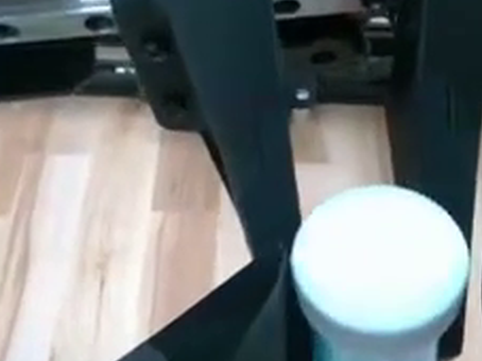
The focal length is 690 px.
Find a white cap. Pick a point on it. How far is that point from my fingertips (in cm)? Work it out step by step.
Where the fingertips would meet: pixel (382, 282), depth ≈ 11.0 cm
White cap: pixel (381, 247), depth ≈ 10.2 cm
Forward = object depth − fingertip depth = 10.2 − 11.0 = -0.8 cm
Right of the fingertips ≈ -0.1 cm
Down from the fingertips ≈ -0.7 cm
Straight-line distance = √(forward² + right² + down²) = √((-0.8)² + (-0.1)² + (-0.7)²) = 1.1 cm
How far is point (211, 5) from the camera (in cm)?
12.5
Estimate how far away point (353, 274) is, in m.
0.10
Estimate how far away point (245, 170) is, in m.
0.12
